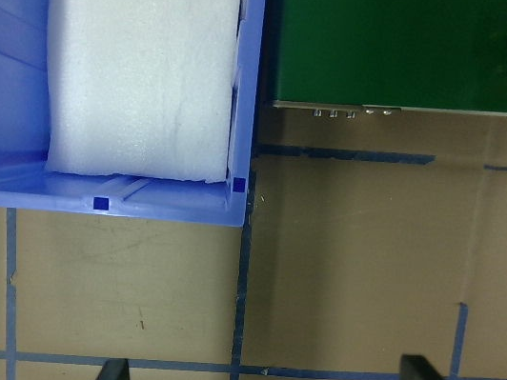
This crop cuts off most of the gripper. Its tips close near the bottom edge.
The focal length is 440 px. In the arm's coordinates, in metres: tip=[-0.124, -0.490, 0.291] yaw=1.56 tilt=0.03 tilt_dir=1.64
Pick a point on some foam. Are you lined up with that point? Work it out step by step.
Foam: at (142, 50)
Spot straight below the gripper: (233, 233)
Error right in the image ≈ -0.080 m
Error up in the image ≈ 0.174 m
Image right, in the arm's axes = (cos(yaw), sin(yaw)) = (cos(1.56), sin(1.56)) = (0.011, 1.000)
Image up, in the arm's axes = (-sin(yaw), cos(yaw)) = (-1.000, 0.011)
Move = error right × image right + error up × image up = -0.080 × (0.011, 1.000) + 0.174 × (-1.000, 0.011) = (-0.175, -0.078) m
Target = tip + move = (-0.124, -0.490) + (-0.175, -0.078) = (-0.299, -0.568) m
Distance to move = √((-0.175)² + (-0.078)²) = 0.192 m
Lined up (within 0.02 m)? 0.192 ≥ 0.02, so no
